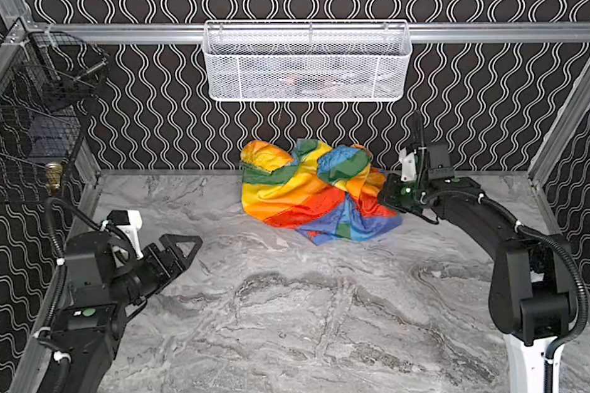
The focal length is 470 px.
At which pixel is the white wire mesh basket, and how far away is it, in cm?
(304, 63), 61.6 cm
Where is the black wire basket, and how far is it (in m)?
(19, 145), 0.945 m
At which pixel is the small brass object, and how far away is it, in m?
(54, 169), 0.825 m
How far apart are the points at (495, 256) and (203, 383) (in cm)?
56.9
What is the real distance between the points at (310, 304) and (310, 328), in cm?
5.6
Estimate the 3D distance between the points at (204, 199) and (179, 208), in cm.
6.6
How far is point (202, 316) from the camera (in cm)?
97.1
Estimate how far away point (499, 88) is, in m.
1.07
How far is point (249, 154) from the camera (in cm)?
115.7
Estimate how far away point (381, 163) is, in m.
1.25
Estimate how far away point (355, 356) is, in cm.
91.3
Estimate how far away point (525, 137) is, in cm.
117.6
